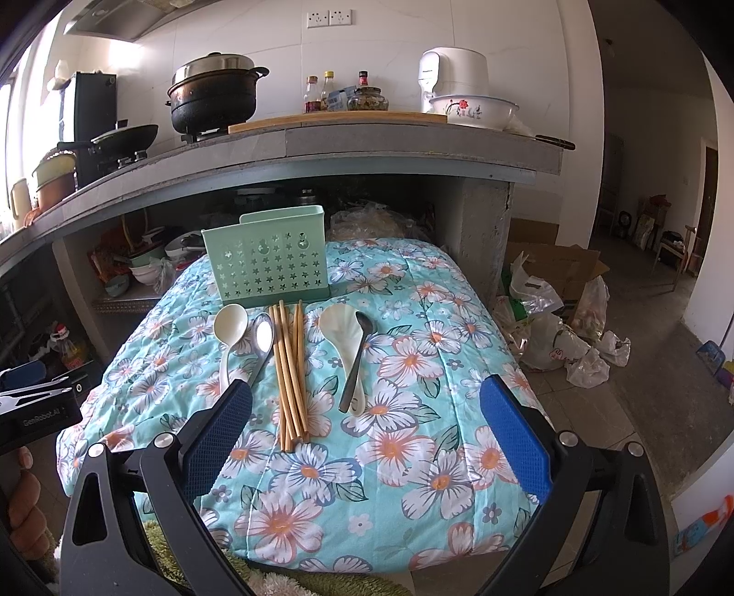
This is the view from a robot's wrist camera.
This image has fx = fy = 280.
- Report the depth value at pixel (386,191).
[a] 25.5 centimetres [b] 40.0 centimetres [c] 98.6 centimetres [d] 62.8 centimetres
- c
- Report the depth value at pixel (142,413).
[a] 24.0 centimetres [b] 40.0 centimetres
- a
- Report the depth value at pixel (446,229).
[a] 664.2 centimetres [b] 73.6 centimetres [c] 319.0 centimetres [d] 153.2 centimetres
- b
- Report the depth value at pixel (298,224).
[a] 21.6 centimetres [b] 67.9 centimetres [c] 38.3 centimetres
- c
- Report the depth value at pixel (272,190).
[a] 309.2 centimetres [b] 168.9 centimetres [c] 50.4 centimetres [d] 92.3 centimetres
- d
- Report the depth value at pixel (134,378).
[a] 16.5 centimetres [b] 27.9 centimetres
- b
